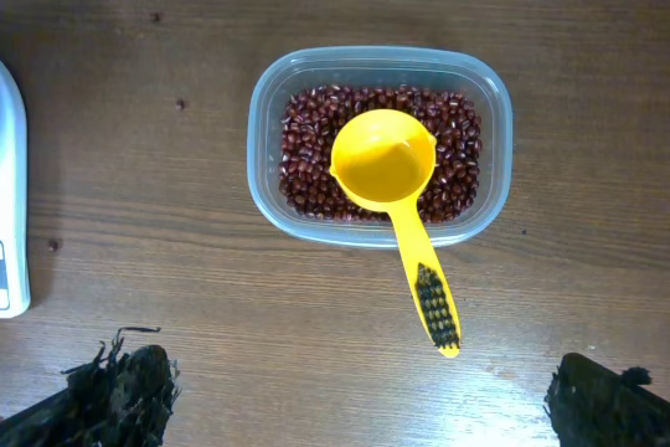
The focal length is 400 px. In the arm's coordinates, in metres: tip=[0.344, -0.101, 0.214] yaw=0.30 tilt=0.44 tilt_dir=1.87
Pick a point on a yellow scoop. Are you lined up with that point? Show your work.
Yellow scoop: at (385, 157)
Going straight down, the gripper lands at: (366, 272)
Gap right in the image ≈ 0.011 m
Gap up in the image ≈ 0.080 m
Image right, in the arm's axes = (cos(yaw), sin(yaw)) = (cos(0.30), sin(0.30)) = (0.955, 0.296)
Image up, in the arm's axes = (-sin(yaw), cos(yaw)) = (-0.296, 0.955)
Move = gap right * image right + gap up * image up = 0.011 * (0.955, 0.296) + 0.080 * (-0.296, 0.955) = (-0.013, 0.080) m
Target = tip + move = (0.344, -0.101) + (-0.013, 0.080) = (0.331, -0.021) m
Distance to move = sqrt((-0.013)^2 + 0.080^2) = 0.081 m
Lined up (within 0.02 m)? 0.081 >= 0.02, so no
